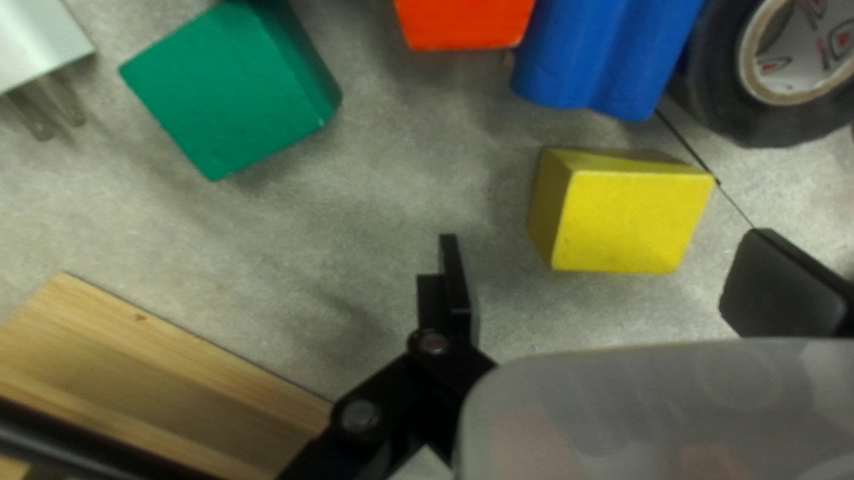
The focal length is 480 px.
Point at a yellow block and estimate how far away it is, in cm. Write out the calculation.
Pixel: (632, 218)
Edge pixels: (617, 272), (622, 150)
Span in pixels = sqrt((622 - 617)^2 + (272 - 150)^2) = 122 px
Real span ≈ 3.7 cm
Distance = focal length * real span / span in pixels = 480 * 3.7 / 122 = 14.6 cm
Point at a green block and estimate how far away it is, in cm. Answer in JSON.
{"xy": [227, 88], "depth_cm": 12.0}
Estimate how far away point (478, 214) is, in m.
0.173
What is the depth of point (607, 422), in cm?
7.0
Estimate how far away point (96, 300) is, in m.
0.189
